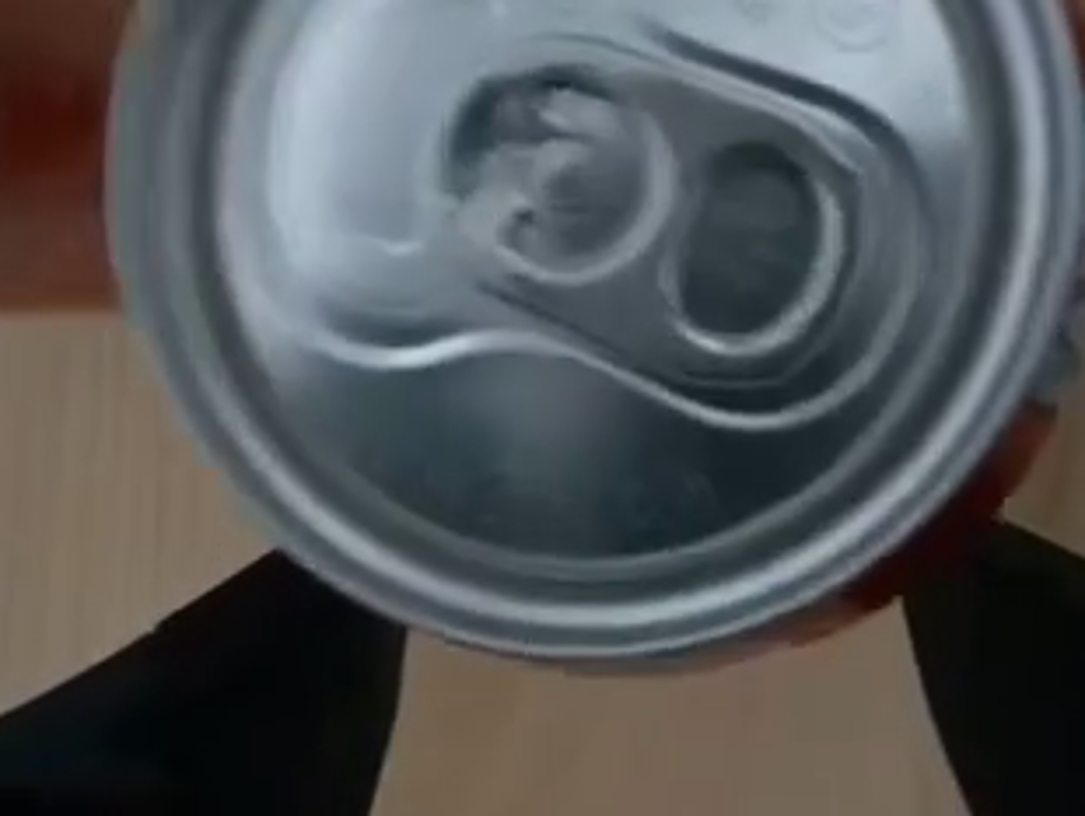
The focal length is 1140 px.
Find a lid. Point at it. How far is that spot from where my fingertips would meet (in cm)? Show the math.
Where the fingertips would meet: pixel (669, 552), depth ≈ 11.0 cm
Lid: pixel (600, 166), depth ≈ 7.6 cm
Forward = object depth - fingertip depth = 7.6 - 11.0 = -3.4 cm
Right of the fingertips ≈ -0.8 cm
Down from the fingertips ≈ -3.2 cm
Distance = sqrt(forward^2 + right^2 + down^2) = sqrt((-3.4)^2 + (-0.8)^2 + (-3.2)^2) = 4.7 cm
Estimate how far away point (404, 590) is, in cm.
7.5
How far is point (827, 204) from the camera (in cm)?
7.4
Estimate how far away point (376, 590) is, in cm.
7.5
